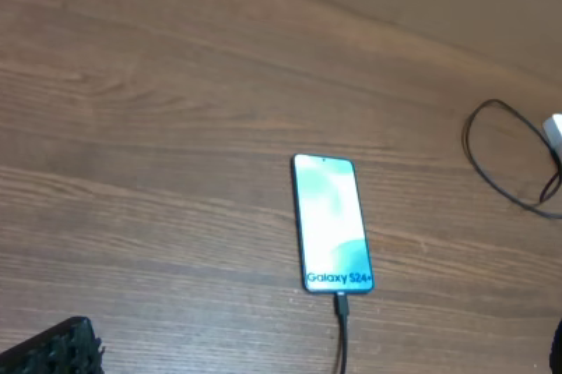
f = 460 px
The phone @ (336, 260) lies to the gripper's right.
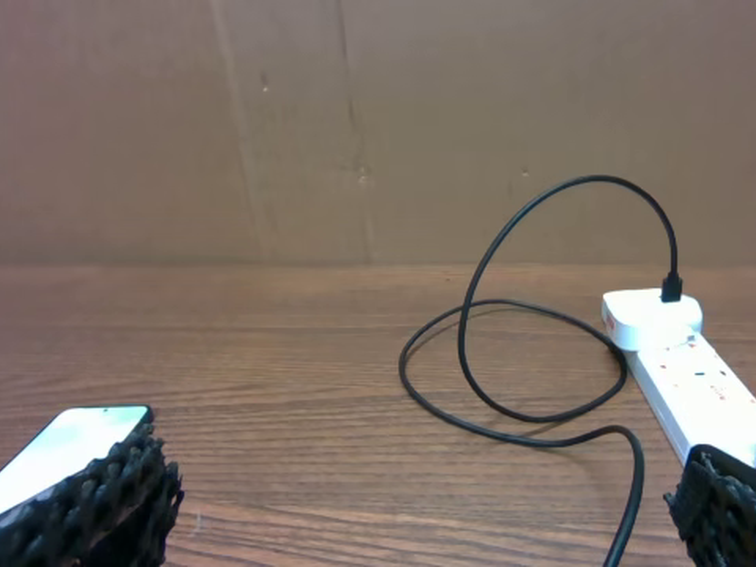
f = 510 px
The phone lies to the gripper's left.
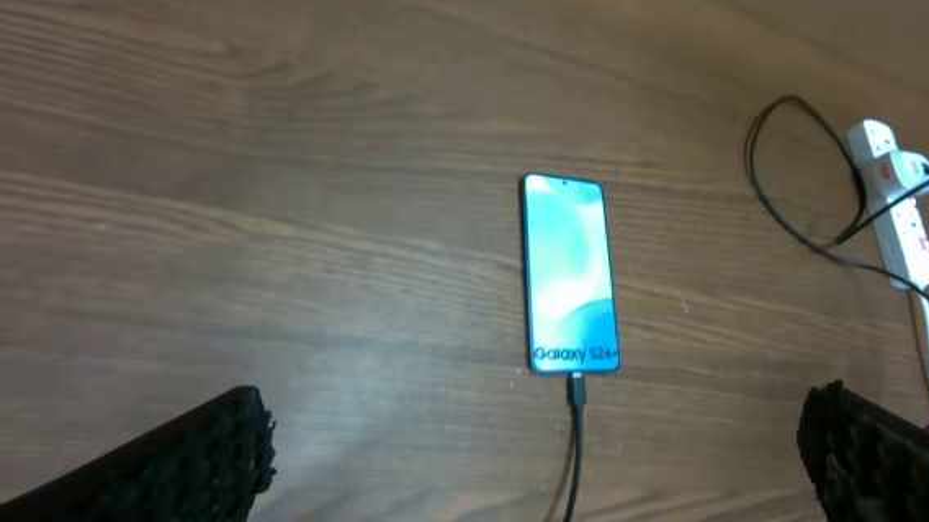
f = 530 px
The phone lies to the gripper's right.
